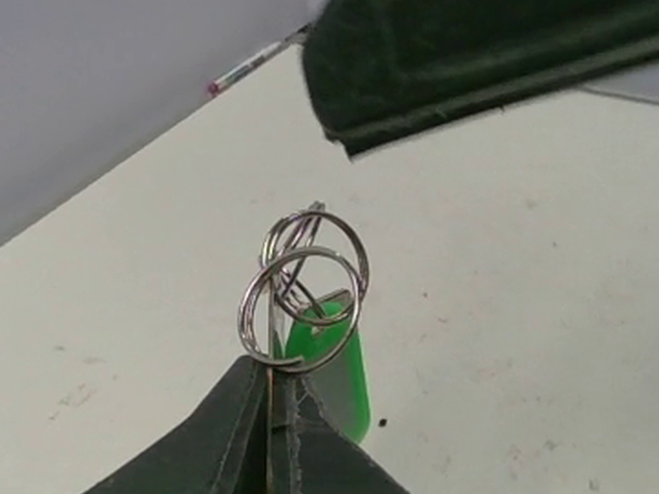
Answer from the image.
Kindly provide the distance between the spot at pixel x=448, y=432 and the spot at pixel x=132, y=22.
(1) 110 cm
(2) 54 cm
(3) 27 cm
(2) 54 cm

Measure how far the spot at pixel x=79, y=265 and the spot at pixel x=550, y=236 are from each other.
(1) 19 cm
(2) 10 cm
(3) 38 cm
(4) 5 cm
(3) 38 cm

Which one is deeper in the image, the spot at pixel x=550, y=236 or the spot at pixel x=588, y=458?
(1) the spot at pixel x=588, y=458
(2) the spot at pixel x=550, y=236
(2) the spot at pixel x=550, y=236

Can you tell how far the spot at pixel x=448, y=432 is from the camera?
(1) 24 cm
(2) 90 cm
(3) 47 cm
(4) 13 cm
(3) 47 cm

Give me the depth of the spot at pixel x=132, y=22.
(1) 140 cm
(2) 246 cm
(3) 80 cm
(3) 80 cm

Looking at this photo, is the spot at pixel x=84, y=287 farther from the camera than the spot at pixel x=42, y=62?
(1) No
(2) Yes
(1) No

